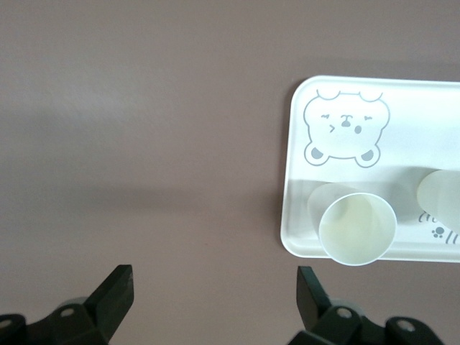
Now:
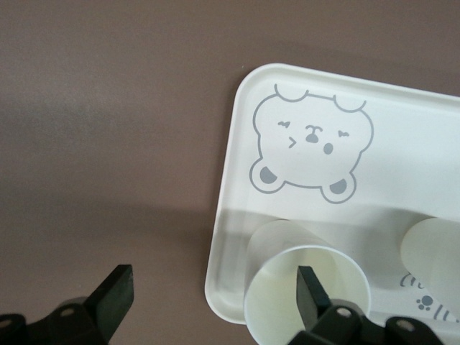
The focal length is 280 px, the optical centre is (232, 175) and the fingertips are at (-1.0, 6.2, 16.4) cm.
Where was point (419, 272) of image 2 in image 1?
[430, 209]
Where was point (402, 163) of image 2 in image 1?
[412, 133]
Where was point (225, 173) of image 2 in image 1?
[288, 156]
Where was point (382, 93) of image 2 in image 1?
[394, 86]
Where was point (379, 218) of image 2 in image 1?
[399, 174]
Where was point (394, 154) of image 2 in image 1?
[406, 128]
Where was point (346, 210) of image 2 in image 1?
[374, 171]
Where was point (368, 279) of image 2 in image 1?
[394, 219]
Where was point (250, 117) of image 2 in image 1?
[301, 114]
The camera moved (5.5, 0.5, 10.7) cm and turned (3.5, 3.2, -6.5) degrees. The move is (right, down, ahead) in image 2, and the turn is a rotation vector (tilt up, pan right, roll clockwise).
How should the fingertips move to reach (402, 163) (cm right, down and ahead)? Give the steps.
In image 1: (412, 133)
Lens distortion: small, but there's too little parallax to triangulate reliably
Depth ~ 24.0 cm
Right of the camera = (x - centre x) * depth / focal length = (402 - 232) * 24.0 / 280 = 14.6 cm
Down from the camera = (y - centre y) * depth / focal length = (163 - 175) * 24.0 / 280 = -1.0 cm
Offset = (right, down, depth) - fingertips = (14.6, -1.0, 24.0) - (-1.0, 6.2, 16.4) = (15.6, -7.2, 7.6) cm
Would closing now pinch that exact spot? no
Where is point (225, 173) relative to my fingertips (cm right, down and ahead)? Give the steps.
In image 1: (288, 156)
Lens distortion: small
Without the rotation = (288, 156) rotated by (-3.5, -3.2, 6.5) degrees = (273, 179)
Parallax in x = 273 - 225 = 48 px
Pixels from centre = 273 - 232 = 41 px
Depth = (focal length * move right - pixels from centre * move ahead) / parallax = (280 * 5.5 - 41 * 10.7) / 48 = (1540 - 438.7) / 48 = 1101.3 / 48 = 22.9 cm
Right of the camera = (x - centre x) * depth / focal length = (225 - 232) * 22.9 / 280 = -0.6 cm
Down from the camera = (y - centre y) * depth / focal length = (173 - 175) * 22.9 / 280 = -0.2 cm
Offset = (right, down, depth) - fingertips = (-0.6, -0.2, 22.9) - (-1.0, 6.2, 16.4) = (0.4, -6.4, 6.5) cm
Would closing now pinch that exact spot? no
